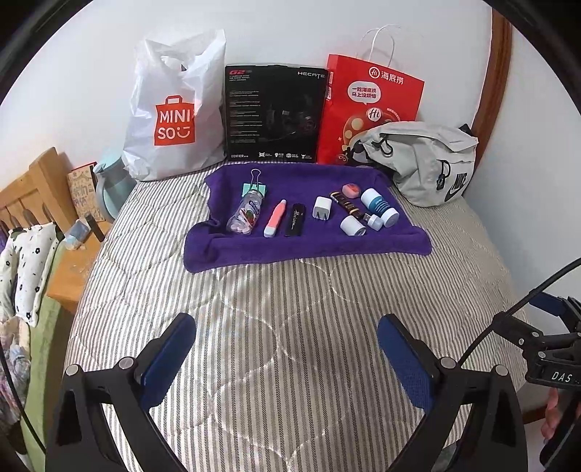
**Question:** dist the black box located at column 274, row 113 to the red paper bag located at column 370, row 105, in centimetres? Digits only.
**Answer:** 20.9

**Question:** Quick one: depth of the white tape roll located at column 352, row 225, in centimetres? Digits only.
**Answer:** 33.3

**Question:** Answer this for the image: the white charger located at column 322, row 208 closer to the camera than the purple towel located at column 309, row 251? Yes or no?
**Answer:** no

